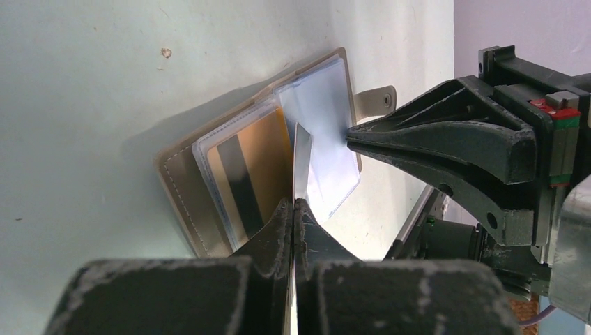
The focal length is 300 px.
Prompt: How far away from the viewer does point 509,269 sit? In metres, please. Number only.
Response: 0.326

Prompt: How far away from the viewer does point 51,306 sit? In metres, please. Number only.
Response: 0.097

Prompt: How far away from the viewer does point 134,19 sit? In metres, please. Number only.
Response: 0.108

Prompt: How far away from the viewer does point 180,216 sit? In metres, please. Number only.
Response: 0.126

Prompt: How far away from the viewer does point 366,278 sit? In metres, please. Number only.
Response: 0.032

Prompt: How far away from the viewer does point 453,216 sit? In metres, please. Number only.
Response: 0.567

